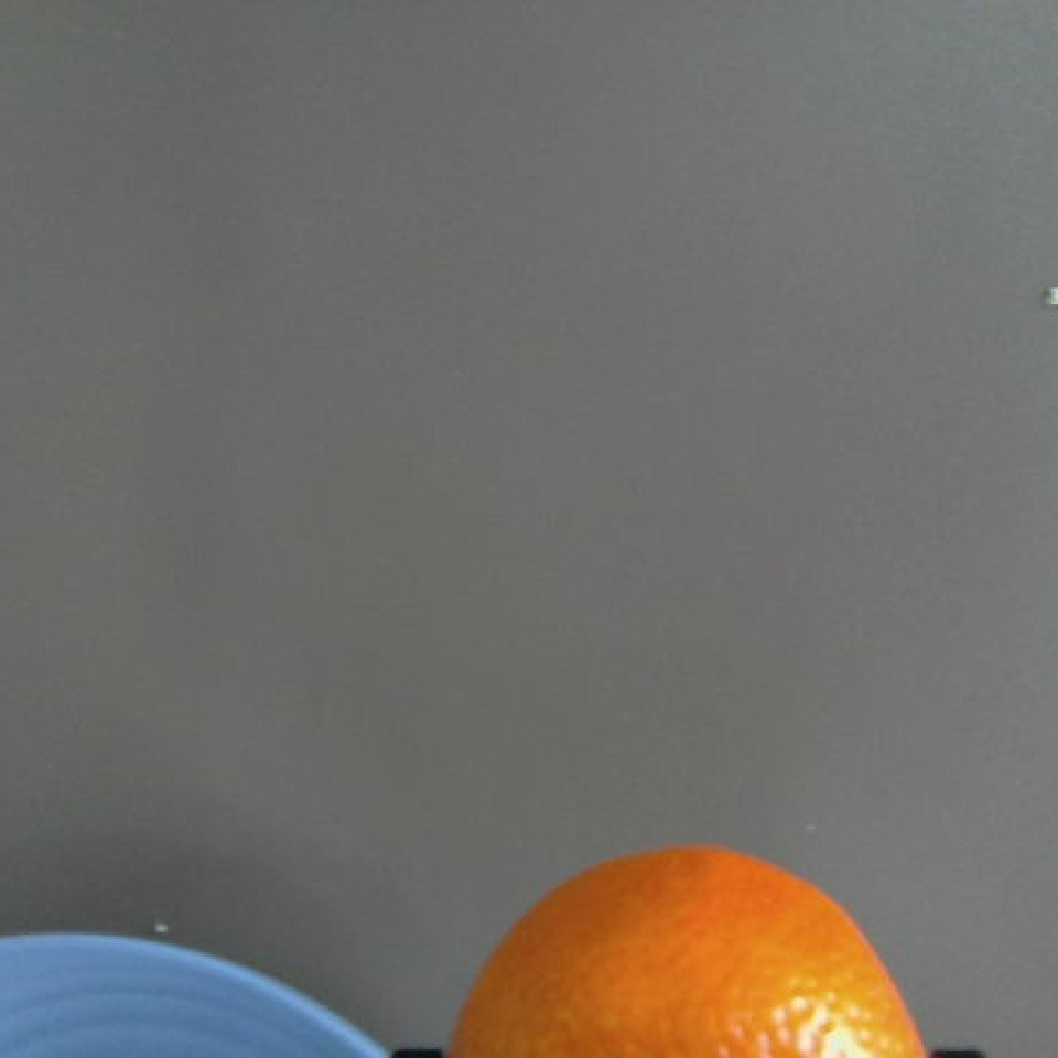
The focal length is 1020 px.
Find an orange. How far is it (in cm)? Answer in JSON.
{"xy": [668, 953], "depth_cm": 13.5}
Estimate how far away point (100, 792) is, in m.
0.256
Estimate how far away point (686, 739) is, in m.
0.242
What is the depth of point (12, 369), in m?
0.263
